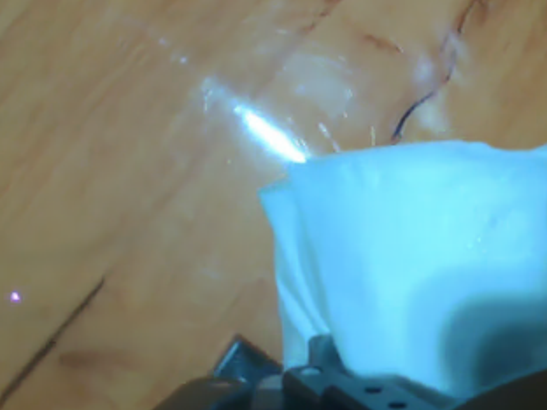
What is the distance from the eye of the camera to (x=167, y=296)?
0.334 m

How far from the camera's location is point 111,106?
33.9cm

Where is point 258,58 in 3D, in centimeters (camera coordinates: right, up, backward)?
(-0.6, 6.2, -33.2)

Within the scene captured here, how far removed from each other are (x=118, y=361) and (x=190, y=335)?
32 mm

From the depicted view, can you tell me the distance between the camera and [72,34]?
342 mm

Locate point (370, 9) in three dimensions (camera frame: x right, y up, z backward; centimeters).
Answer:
(4.1, 8.2, -32.7)

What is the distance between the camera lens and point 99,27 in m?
0.340

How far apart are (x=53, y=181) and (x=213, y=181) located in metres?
0.068

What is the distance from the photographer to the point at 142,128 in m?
0.337

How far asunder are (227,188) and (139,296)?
0.192 ft

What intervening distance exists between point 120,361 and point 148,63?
0.412 feet

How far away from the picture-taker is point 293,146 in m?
0.330

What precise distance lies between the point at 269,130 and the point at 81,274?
0.327ft

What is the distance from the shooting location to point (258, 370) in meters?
0.325

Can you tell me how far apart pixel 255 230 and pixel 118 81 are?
86 millimetres

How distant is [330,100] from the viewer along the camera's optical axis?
12.92 inches

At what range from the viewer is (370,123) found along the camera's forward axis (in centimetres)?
32.6

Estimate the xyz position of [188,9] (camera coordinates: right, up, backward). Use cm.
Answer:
(-3.6, 8.3, -33.6)
